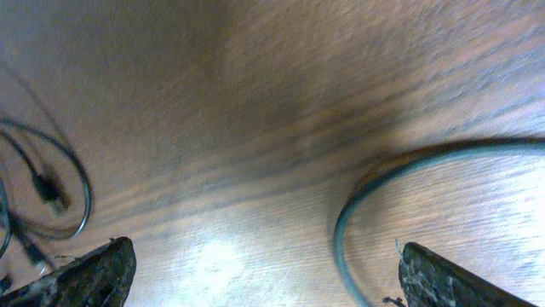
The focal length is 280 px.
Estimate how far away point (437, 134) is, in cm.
9.6
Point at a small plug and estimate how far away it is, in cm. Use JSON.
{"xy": [44, 184], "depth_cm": 21.0}
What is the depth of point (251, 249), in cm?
14.7
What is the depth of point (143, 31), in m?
0.132
